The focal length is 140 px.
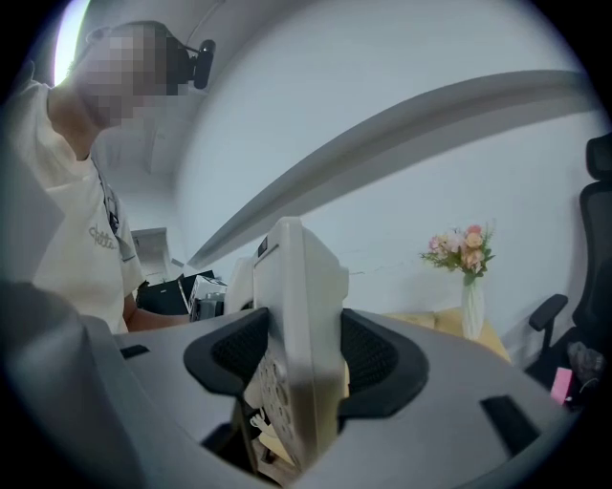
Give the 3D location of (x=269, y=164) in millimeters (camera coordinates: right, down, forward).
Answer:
(-170, -359, 619)

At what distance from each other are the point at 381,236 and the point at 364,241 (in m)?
0.072

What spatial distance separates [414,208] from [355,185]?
10.15 inches

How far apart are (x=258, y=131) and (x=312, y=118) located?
34.3 centimetres

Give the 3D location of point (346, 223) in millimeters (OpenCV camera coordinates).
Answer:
(184, -78, 630)

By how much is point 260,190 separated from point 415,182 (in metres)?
0.677

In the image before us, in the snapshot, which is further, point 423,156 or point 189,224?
point 189,224

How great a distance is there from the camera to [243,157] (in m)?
0.732

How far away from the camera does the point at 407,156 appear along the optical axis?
0.441 m

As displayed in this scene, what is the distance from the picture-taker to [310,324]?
7.3 cm

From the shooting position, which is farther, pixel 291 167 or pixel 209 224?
pixel 209 224

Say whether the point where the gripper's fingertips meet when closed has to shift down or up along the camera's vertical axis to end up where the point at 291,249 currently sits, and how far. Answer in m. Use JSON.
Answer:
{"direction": "up", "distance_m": 0.048}

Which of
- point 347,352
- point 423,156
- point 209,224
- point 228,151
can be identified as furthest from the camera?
point 209,224

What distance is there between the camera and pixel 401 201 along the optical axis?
19.20 inches

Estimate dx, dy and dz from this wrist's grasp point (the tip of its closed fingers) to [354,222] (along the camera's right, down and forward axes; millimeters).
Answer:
(220, -137, 501)

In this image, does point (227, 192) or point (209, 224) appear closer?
point (227, 192)

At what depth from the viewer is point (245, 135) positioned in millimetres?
706

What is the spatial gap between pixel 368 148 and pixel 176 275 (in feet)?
11.302

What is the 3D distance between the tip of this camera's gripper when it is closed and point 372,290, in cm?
60.5

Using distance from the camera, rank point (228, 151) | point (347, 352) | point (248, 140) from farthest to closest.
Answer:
point (228, 151), point (248, 140), point (347, 352)

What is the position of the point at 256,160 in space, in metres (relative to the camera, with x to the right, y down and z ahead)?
(-0.251, -0.415, 0.668)

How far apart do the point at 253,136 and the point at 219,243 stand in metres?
1.159

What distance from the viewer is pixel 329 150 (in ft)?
1.641

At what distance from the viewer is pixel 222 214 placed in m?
0.946

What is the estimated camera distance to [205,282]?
0.777 feet

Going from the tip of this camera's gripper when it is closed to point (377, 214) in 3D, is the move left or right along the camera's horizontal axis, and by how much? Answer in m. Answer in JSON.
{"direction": "right", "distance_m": 0.299}

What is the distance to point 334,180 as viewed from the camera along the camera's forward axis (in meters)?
0.631
